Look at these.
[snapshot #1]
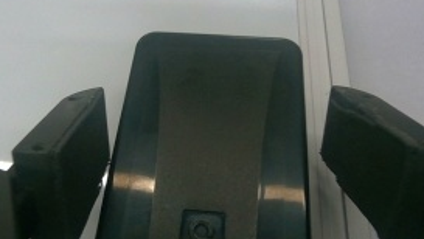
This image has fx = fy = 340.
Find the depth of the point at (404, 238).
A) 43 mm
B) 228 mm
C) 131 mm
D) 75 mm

D

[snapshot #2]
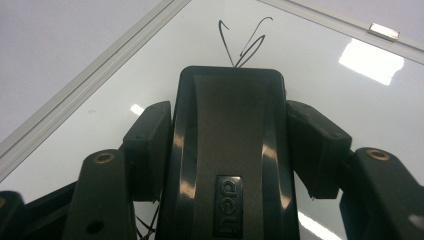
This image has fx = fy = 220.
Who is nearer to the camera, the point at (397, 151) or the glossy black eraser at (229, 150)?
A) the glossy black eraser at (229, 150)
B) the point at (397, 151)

A

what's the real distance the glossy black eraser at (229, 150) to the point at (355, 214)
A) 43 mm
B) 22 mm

A

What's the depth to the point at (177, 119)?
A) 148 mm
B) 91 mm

B

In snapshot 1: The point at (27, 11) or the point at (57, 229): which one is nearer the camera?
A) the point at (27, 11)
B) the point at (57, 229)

B

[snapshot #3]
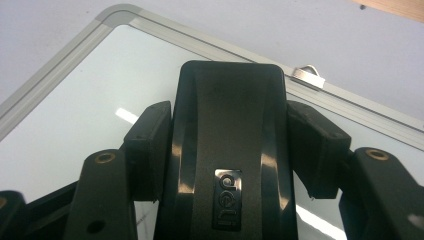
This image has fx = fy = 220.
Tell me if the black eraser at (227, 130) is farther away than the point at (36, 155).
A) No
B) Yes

A

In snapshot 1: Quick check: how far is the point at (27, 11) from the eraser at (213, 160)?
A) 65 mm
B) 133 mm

B

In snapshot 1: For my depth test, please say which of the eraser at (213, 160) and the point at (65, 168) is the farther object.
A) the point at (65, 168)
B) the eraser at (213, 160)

B

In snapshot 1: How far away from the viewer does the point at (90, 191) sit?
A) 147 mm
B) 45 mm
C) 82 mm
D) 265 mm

C

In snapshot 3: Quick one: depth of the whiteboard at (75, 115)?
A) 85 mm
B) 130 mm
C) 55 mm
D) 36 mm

B

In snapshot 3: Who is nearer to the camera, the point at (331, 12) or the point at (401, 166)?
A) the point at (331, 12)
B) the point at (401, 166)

B

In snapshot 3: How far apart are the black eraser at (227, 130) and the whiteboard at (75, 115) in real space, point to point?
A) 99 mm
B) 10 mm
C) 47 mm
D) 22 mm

A

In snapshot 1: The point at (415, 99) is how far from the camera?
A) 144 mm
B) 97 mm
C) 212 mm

A

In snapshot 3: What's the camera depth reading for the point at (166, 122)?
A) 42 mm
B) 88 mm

B

